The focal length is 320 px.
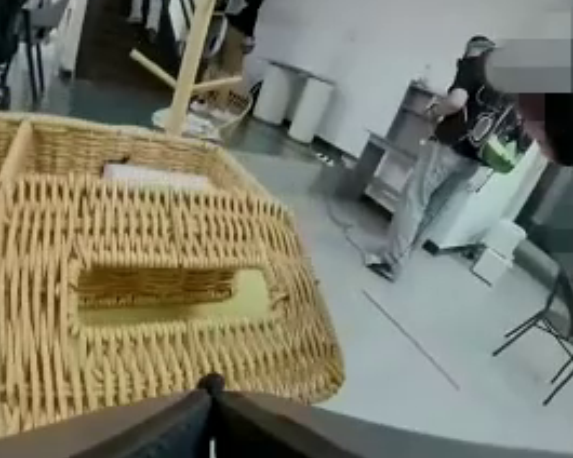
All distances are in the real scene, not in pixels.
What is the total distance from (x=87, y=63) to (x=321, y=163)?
269.0cm

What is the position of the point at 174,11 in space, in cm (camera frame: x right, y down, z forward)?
(-151.5, -324.4, 407.0)

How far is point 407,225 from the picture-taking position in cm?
210.9

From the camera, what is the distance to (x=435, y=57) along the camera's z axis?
2.848 m

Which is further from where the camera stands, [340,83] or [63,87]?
[340,83]

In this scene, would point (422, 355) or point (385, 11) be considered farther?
point (385, 11)

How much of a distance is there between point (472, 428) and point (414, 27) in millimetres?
3322

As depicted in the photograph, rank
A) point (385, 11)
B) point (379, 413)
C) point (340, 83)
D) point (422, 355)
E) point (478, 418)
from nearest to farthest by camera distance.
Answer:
point (379, 413)
point (478, 418)
point (422, 355)
point (385, 11)
point (340, 83)

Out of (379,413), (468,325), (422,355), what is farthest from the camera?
(468,325)

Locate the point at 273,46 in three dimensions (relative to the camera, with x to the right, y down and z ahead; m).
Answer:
(-0.098, -2.543, 4.223)

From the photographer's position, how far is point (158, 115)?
1682mm

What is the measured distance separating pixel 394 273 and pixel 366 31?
267.7 centimetres

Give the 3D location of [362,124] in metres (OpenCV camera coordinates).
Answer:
(0.837, -1.121, 3.484)

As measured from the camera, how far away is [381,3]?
3.134 m

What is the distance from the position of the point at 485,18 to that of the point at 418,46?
2.231 feet

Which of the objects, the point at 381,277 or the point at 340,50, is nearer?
the point at 381,277

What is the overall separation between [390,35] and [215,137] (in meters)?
2.538

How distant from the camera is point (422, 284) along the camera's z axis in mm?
2331

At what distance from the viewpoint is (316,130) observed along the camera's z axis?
3.664m

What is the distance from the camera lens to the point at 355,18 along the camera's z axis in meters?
3.373

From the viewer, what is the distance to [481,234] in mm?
3599

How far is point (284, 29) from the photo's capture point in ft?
13.368

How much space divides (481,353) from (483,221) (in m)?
1.996
